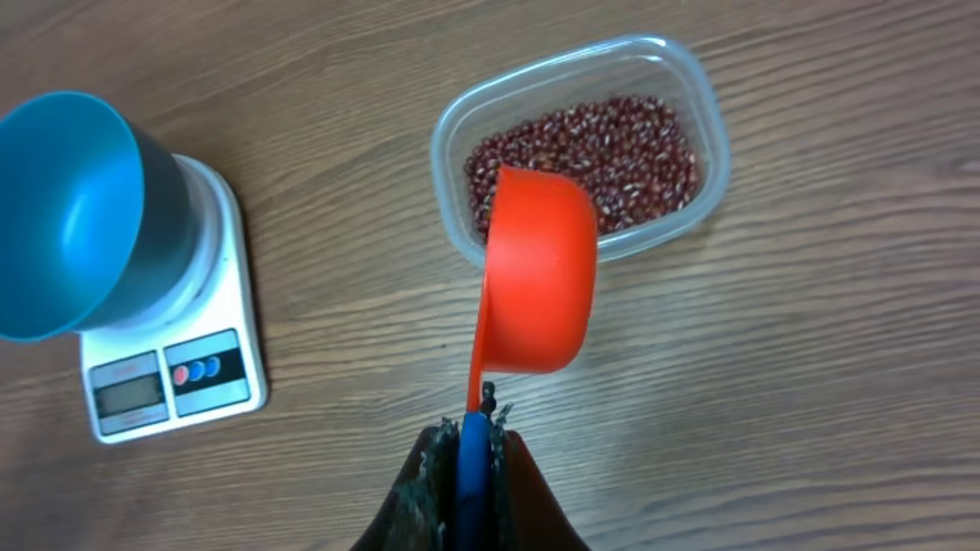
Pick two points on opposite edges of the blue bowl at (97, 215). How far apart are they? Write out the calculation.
True span ≈ 15.0 cm
Opposite edges: (98, 98), (98, 325)
Span in the image = 325 − 98 = 227 px
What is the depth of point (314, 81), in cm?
41.1
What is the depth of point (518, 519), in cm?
6.1
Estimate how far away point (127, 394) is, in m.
0.385
